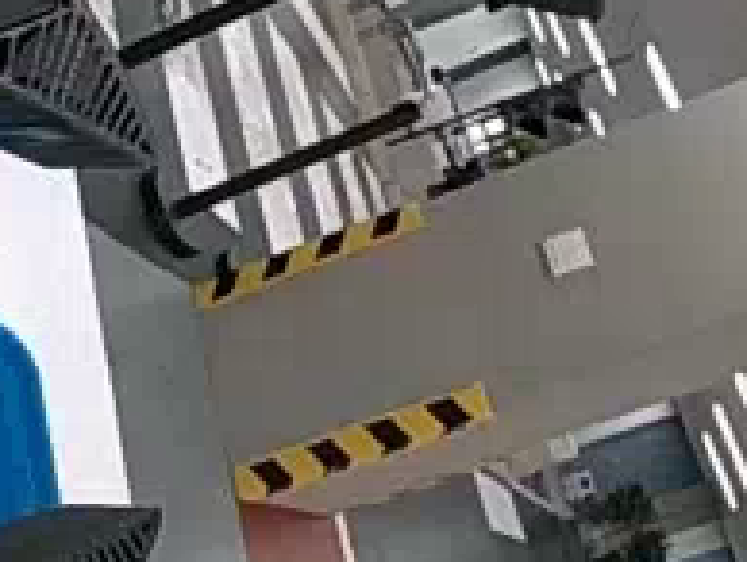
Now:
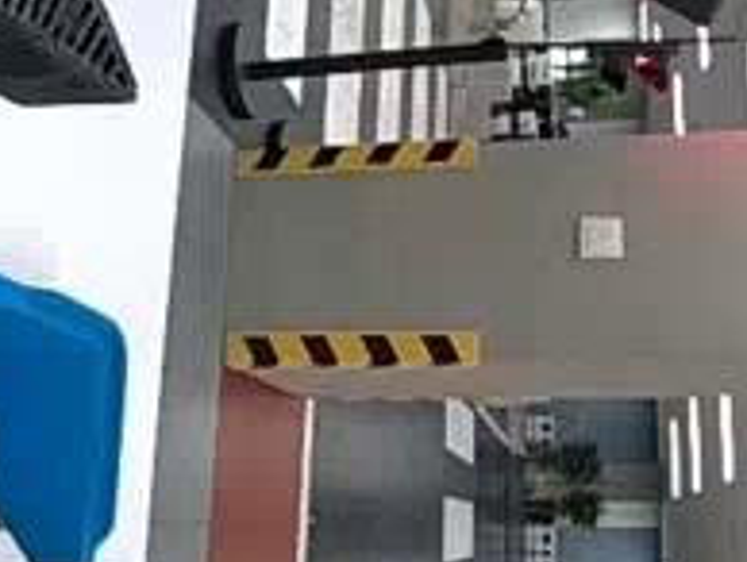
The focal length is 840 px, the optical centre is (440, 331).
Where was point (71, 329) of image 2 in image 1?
out of view
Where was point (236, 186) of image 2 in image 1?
[200, 323]
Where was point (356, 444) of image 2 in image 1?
[400, 550]
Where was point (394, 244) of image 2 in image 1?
[369, 325]
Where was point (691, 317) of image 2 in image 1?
[681, 298]
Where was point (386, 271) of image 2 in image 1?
[370, 354]
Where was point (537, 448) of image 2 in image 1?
[582, 506]
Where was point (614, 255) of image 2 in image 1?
[585, 264]
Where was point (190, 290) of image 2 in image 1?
[181, 434]
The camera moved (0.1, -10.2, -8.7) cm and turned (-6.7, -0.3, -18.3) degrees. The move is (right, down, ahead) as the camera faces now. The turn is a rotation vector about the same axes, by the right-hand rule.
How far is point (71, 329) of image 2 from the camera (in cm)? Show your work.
In image 1: out of view, so can't triangulate
Depth by eye: about 43.4 cm
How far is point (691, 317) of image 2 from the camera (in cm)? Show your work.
In image 1: (681, 298)
Lens distortion: small
With the camera's turn undone = (681, 298) rotated by (6.7, 0.3, 18.3) degrees = (701, 279)
Disparity in y = 279 - 317 = -38 px
Pixels from centre = 279 - 331 = -52 px
Depth = (focal length * move down - pixels from centre * move ahead) / disparity = (840 * (-10.2) - (-52) * (-8.7)) / (-38) = (-8568 - 452.4) / (-38) = -9020.4 / (-38) = 237.4 cm
